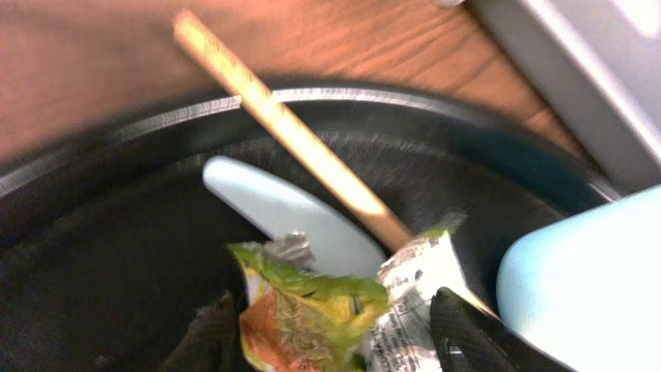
**Question:** If the round black tray at x=118, y=227 stays put, which way does the light blue cup at x=579, y=274 go to reach it, right or left?
**Answer:** left

**Question:** If the gripper were moved 40 mm forward, would its fingertips pass beyond the round black tray at x=118, y=227?
**Answer:** Yep.

